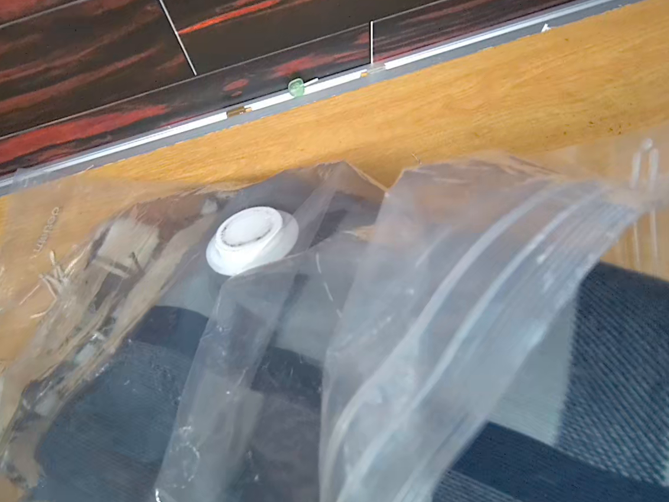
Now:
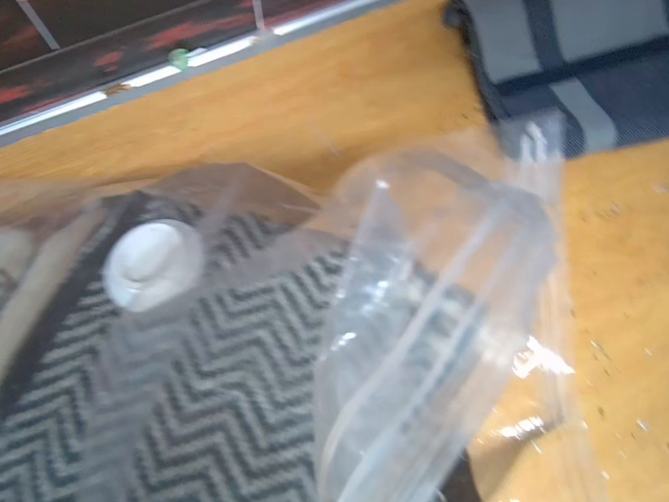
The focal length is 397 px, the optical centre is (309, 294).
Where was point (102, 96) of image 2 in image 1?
[225, 116]
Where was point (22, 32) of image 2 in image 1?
[172, 60]
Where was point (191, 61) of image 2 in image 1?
[305, 89]
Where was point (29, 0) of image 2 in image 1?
[181, 34]
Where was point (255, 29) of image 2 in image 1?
[367, 63]
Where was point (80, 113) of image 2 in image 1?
[206, 129]
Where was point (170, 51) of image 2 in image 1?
[289, 80]
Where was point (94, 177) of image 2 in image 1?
[211, 184]
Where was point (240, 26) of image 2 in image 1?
[354, 60]
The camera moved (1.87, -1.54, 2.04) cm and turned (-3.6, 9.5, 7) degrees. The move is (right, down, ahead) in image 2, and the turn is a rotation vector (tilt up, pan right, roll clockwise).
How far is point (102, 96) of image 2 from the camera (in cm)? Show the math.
In image 1: (225, 116)
Lens distortion: small, but non-square pixels can throw off triangulation
Estimated depth ≈ 44.8 cm
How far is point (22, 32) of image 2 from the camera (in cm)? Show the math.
In image 1: (172, 60)
Lens distortion: small, but non-square pixels can throw off triangulation
Estimated depth ≈ 38.6 cm
